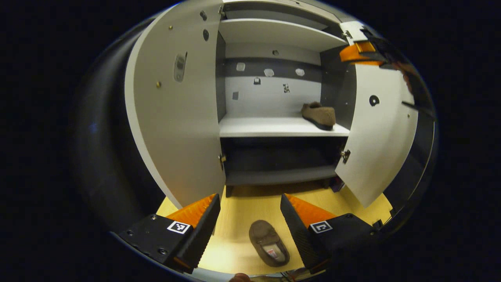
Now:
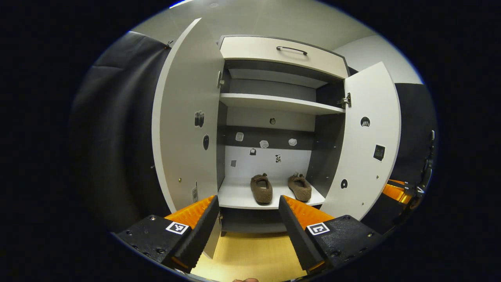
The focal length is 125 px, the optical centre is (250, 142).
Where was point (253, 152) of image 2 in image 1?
[258, 81]
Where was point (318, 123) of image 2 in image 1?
[323, 58]
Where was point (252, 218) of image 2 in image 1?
[263, 162]
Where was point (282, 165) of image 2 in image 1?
[292, 96]
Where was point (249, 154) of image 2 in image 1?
[253, 84]
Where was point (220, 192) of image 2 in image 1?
[223, 125]
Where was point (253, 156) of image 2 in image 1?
[258, 86]
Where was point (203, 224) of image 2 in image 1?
on the gripper
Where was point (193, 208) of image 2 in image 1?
on the gripper
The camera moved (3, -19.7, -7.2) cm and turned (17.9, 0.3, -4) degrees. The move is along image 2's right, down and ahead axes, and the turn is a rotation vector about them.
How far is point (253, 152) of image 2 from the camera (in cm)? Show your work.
In image 1: (258, 81)
Lens distortion: too large to triangulate
Depth by eye ~ 66.6 cm
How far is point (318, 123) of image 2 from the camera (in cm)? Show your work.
In image 1: (323, 58)
Lens distortion: too large to triangulate
Depth by eye ~ 60.0 cm
